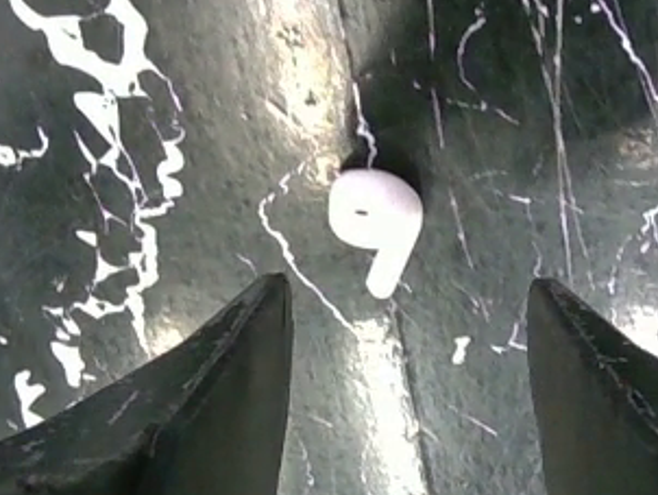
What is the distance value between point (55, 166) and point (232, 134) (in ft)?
0.138

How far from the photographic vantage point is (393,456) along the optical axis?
0.221 metres

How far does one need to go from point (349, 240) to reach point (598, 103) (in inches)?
2.14

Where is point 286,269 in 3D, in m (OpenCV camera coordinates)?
(-0.009, 0.005, 0.192)

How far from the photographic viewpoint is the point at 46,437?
0.087m

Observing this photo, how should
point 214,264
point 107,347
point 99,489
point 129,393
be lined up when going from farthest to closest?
point 107,347 → point 214,264 → point 129,393 → point 99,489

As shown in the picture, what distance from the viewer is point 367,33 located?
0.155m

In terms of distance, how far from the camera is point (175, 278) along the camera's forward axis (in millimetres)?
200

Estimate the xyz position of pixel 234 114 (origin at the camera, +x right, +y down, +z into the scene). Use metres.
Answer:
(-0.019, -0.027, 0.171)

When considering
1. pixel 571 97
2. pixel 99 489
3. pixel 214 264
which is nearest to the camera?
pixel 99 489

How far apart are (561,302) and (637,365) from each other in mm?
28

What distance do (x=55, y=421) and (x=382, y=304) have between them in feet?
0.353

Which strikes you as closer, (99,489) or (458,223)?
(99,489)

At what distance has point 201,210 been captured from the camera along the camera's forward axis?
7.37 inches

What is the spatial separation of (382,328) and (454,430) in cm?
3.6

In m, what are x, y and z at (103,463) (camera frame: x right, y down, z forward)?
(-0.019, 0.018, 0.075)

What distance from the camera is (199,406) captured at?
0.310 feet

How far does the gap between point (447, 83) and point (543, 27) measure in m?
0.021

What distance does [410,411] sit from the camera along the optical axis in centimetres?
21.0

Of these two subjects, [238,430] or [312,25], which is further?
[312,25]

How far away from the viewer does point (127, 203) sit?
19.1cm

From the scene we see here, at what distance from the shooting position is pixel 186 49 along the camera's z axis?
165mm

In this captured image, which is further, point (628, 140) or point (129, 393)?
point (628, 140)
